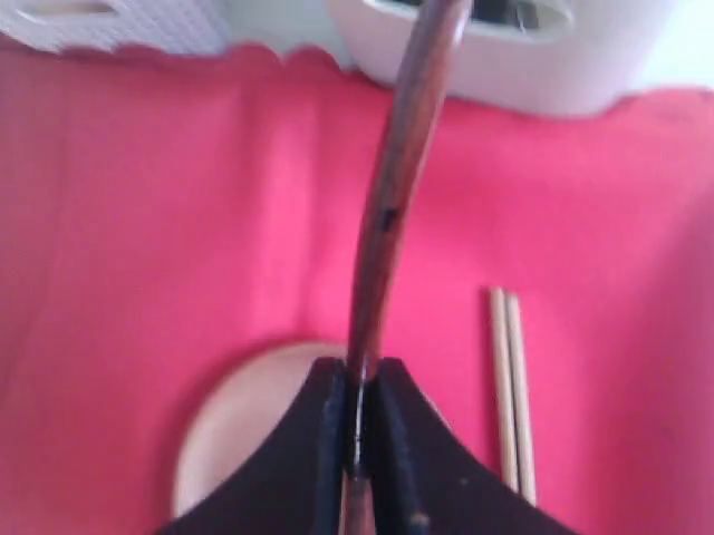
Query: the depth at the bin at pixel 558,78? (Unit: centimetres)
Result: 23.4 centimetres.
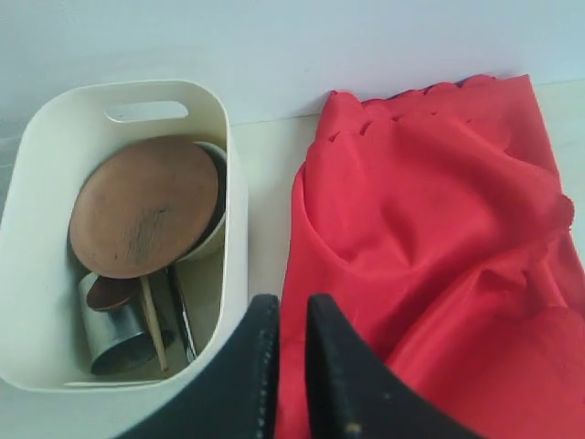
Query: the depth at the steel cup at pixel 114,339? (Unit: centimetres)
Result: 37.4 centimetres.
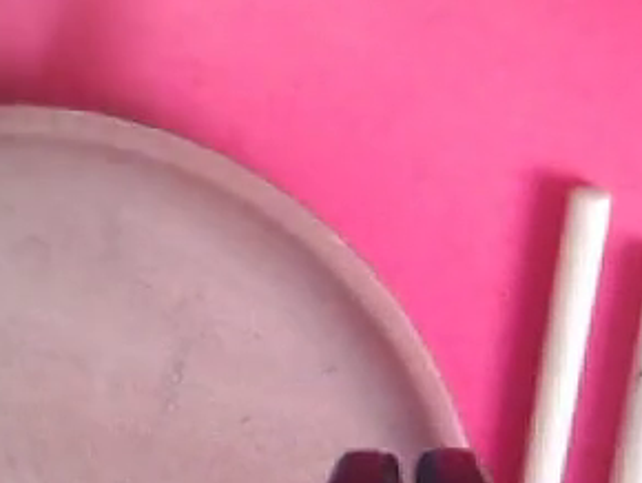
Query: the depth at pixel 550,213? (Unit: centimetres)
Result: 17.7 centimetres.
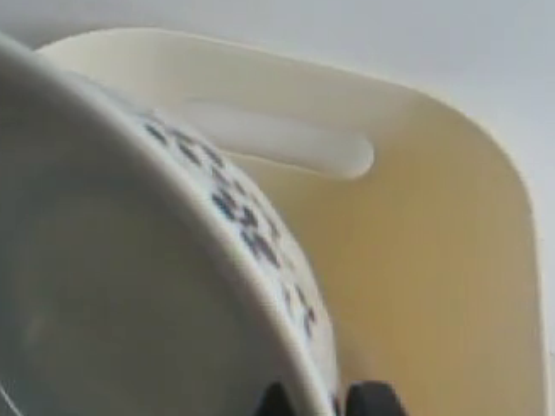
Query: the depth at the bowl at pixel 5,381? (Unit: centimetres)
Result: 16.8 centimetres.
